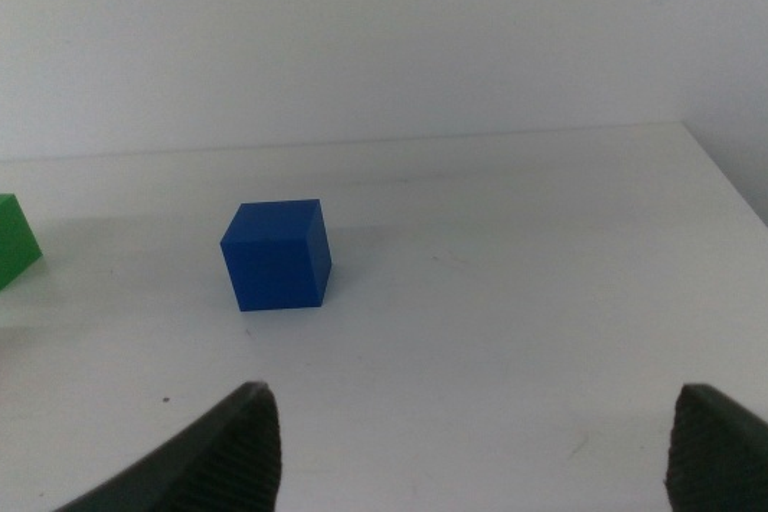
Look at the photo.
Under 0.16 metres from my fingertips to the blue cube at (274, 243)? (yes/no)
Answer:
no
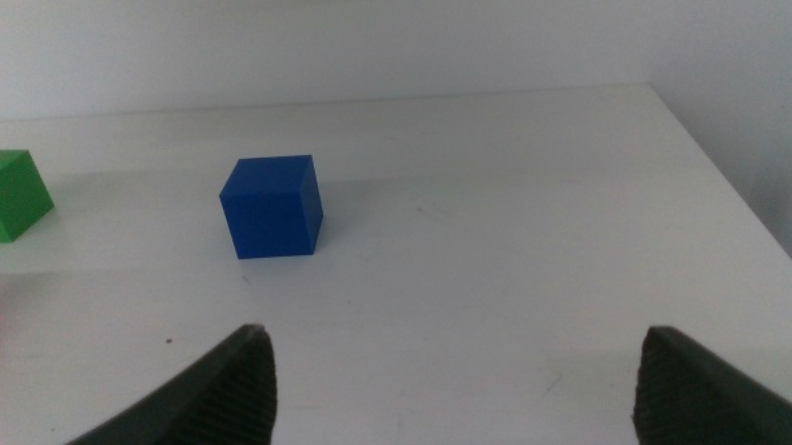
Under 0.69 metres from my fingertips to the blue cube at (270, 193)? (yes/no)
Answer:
yes
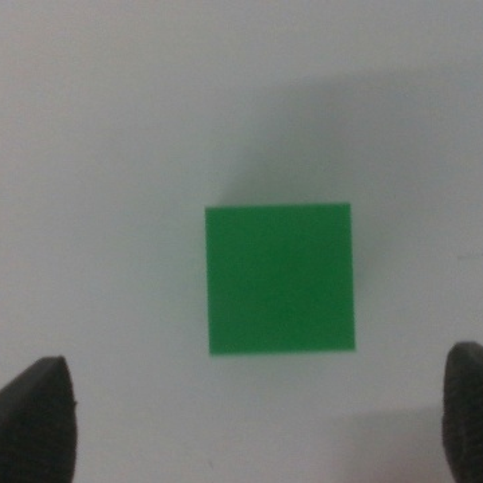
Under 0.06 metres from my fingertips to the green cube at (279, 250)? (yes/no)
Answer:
no
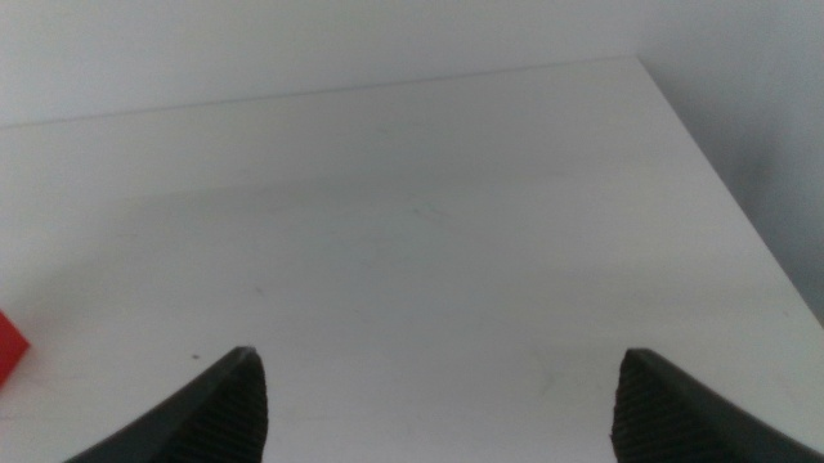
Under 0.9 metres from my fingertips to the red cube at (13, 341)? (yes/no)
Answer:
yes
